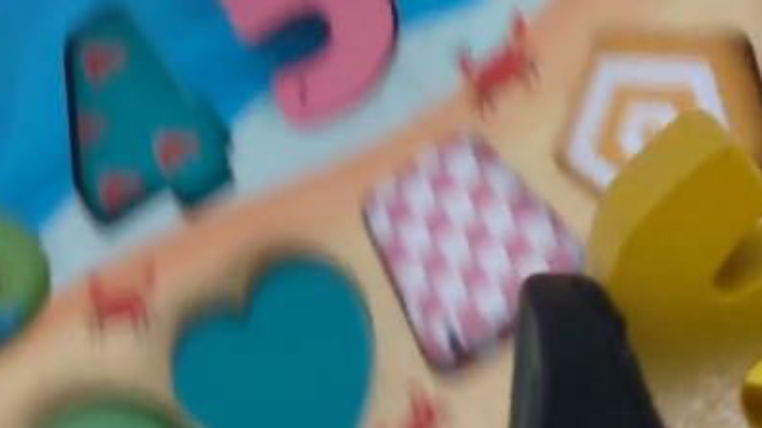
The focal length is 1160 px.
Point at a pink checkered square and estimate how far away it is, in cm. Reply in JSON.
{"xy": [467, 244], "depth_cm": 20.9}
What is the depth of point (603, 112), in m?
0.204
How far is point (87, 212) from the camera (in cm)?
21.8
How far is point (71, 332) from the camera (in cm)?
21.8
